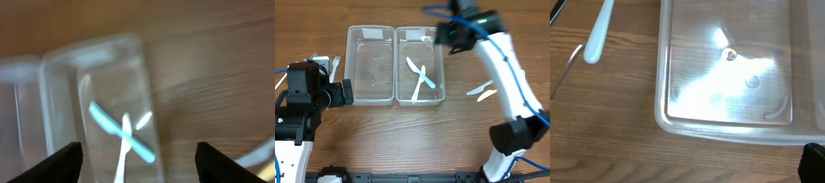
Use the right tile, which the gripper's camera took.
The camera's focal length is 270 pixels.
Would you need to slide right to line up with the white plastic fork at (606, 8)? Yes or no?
no
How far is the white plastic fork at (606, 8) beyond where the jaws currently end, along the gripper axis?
11.0 inches
